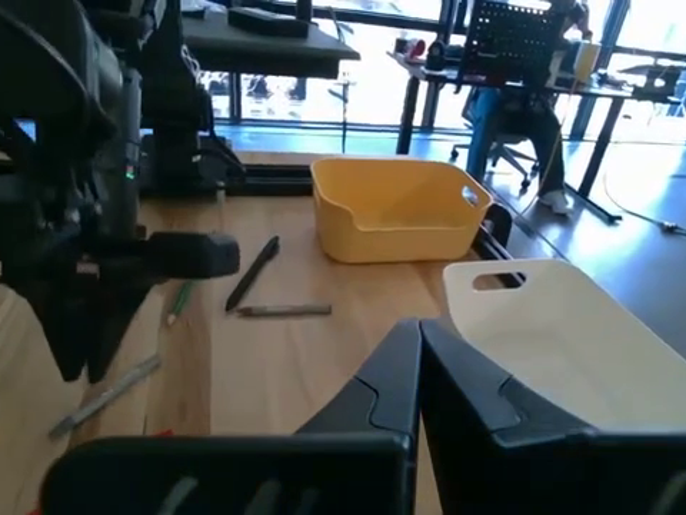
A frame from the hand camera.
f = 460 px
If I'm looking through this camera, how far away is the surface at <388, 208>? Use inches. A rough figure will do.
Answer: Roughly 25 in
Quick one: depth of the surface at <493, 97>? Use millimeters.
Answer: Roughly 2856 mm
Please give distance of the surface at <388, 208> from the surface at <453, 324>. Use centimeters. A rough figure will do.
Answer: Roughly 29 cm
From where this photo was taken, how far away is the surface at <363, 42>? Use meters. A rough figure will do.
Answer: Roughly 3.43 m
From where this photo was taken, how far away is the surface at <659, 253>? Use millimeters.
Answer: Roughly 2527 mm
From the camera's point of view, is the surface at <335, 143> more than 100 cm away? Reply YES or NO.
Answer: YES
